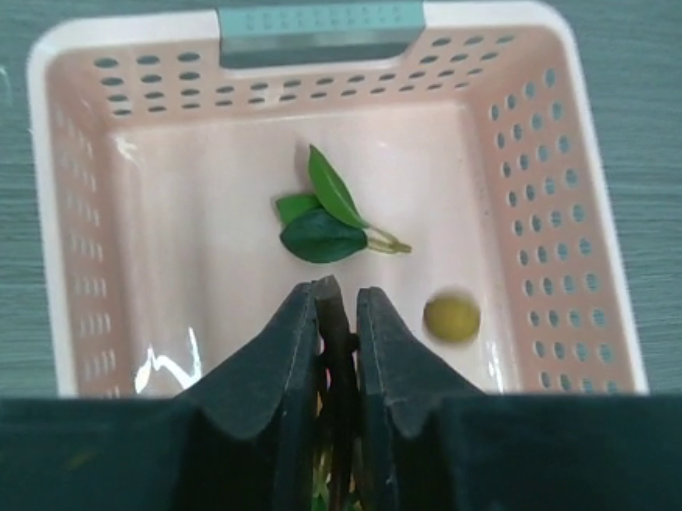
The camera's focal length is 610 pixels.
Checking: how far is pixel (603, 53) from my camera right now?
It's about 35.4 cm away.
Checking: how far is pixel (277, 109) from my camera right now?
It's about 29.2 cm away.
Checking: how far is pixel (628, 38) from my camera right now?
It's about 36.0 cm away.
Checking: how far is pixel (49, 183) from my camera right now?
It's about 19.7 cm away.
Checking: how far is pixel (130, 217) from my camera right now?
It's about 28.0 cm away.
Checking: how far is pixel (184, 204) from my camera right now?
It's about 28.6 cm away.
